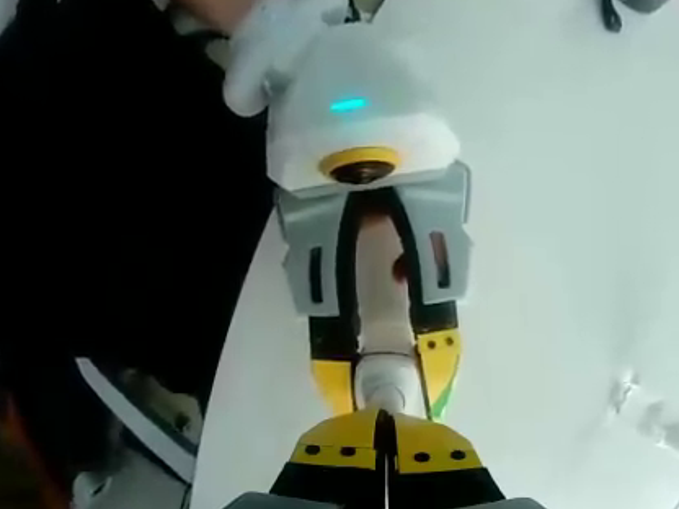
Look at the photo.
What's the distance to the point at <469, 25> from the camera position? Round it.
approx. 22cm
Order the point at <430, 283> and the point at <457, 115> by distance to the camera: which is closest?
the point at <430, 283>
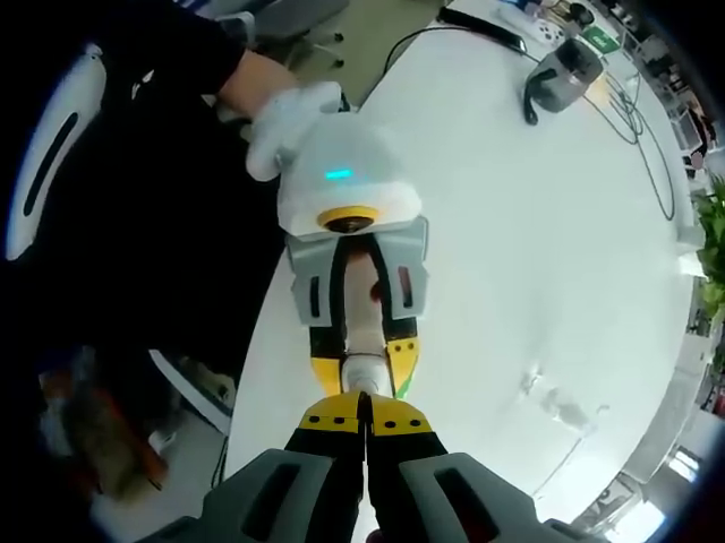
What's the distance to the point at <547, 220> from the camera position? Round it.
approx. 23cm
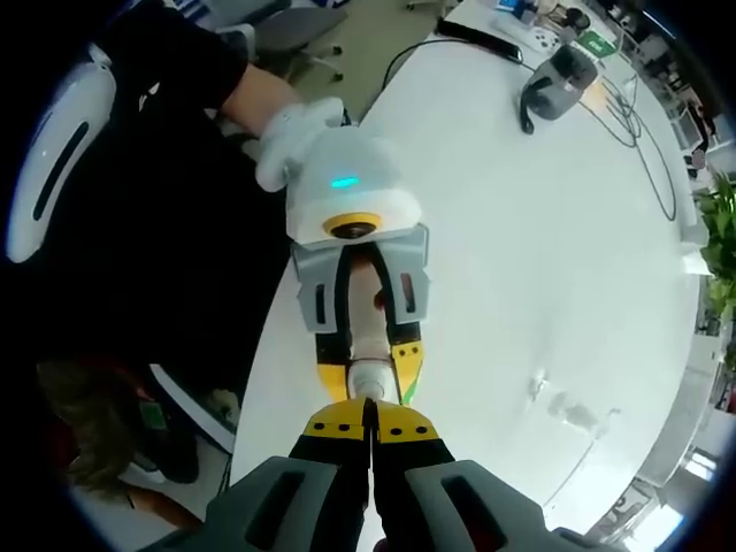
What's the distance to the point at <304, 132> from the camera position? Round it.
approx. 9cm
